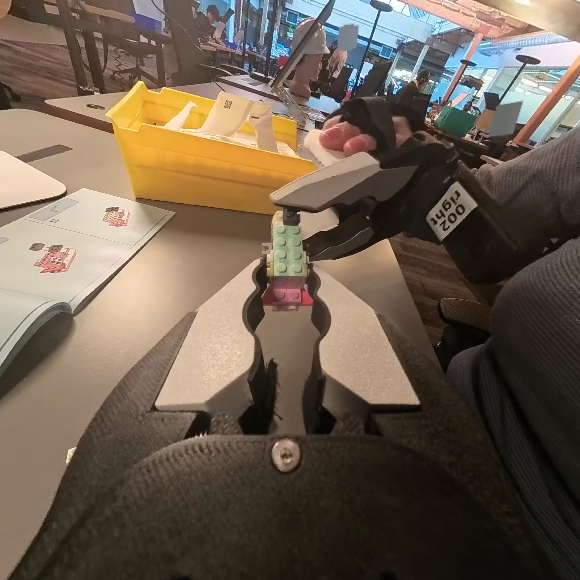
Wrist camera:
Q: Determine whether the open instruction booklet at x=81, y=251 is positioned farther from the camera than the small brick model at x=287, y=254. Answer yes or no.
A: Yes.
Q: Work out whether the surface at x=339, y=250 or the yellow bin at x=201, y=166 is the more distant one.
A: The yellow bin at x=201, y=166.
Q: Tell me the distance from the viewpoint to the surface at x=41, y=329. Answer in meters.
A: About 0.187 m.
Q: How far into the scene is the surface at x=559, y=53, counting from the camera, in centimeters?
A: About 433.5 cm.
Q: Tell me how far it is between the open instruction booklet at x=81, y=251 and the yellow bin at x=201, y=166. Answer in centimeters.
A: About 17.7 cm.
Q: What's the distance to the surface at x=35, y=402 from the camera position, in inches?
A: About 6.1 in.
